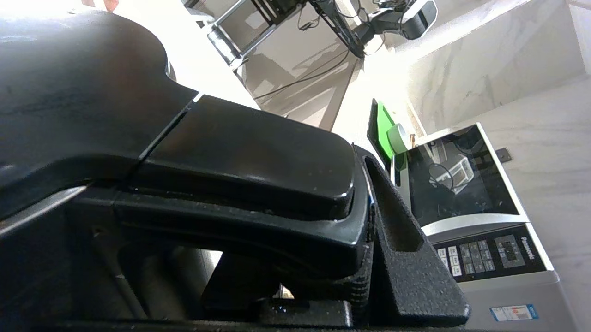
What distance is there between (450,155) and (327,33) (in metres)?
0.879

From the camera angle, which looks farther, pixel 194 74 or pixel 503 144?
pixel 503 144

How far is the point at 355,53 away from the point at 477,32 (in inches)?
19.67

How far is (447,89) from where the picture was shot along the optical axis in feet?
4.442

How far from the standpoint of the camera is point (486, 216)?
1.828 feet

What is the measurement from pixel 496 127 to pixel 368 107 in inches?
24.69

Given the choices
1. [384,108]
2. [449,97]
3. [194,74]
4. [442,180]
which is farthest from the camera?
[449,97]

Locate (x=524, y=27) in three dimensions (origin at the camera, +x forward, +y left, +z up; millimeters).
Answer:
(1151, -879, 545)

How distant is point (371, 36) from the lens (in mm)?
1181

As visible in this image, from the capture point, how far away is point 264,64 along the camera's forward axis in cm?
157.4

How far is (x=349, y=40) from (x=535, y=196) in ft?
2.739

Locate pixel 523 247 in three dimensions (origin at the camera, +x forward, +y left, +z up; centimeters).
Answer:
(49.5, -37.6, -13.4)

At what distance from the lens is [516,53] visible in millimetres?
1205

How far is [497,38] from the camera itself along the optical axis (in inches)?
47.07

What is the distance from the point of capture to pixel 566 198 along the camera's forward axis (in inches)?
33.36

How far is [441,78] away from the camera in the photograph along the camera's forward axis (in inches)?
52.48

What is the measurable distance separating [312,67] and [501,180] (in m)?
1.102

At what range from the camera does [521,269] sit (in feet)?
1.554

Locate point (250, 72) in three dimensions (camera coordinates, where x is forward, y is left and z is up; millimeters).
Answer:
(1613, 260, 516)

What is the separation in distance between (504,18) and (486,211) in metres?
0.981

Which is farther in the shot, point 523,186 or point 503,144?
point 503,144

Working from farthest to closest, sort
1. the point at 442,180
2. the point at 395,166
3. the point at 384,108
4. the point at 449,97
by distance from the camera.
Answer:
the point at 449,97
the point at 384,108
the point at 395,166
the point at 442,180

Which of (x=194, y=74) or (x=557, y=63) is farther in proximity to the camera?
(x=557, y=63)
